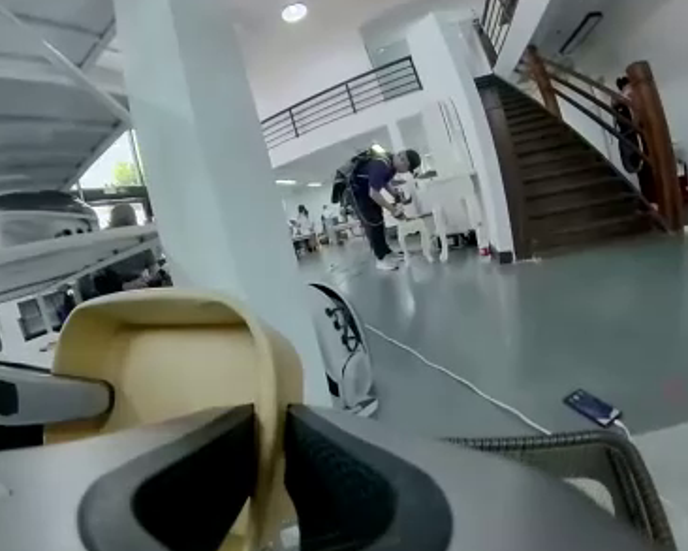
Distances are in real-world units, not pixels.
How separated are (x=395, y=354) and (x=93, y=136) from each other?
143.4 centimetres

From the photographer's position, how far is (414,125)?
214.24 inches

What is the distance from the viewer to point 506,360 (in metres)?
0.952

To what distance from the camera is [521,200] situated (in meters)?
1.945

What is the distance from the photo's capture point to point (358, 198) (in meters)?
2.815

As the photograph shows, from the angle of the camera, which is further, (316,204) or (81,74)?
(316,204)

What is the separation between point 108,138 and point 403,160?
2.521 metres

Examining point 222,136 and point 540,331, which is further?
point 540,331

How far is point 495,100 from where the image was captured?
186.1 cm

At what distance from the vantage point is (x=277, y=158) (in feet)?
20.900

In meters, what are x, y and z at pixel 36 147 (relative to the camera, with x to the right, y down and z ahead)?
(-0.980, -0.437, 0.554)

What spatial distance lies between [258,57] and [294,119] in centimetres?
191.5

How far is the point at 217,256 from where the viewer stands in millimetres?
528

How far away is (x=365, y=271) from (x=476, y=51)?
548.2 cm

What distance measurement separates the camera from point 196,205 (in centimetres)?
51.6

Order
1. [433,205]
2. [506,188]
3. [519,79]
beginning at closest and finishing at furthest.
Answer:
[506,188]
[433,205]
[519,79]

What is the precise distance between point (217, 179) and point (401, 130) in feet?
19.268

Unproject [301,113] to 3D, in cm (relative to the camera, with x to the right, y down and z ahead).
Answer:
(-84.0, -368.4, 596.3)

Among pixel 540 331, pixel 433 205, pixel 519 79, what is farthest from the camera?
pixel 519 79

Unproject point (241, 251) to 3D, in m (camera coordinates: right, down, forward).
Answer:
(-0.203, -0.050, 0.544)

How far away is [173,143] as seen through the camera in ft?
1.629

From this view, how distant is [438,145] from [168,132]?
3973 mm

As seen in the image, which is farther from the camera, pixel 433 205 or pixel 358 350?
pixel 433 205
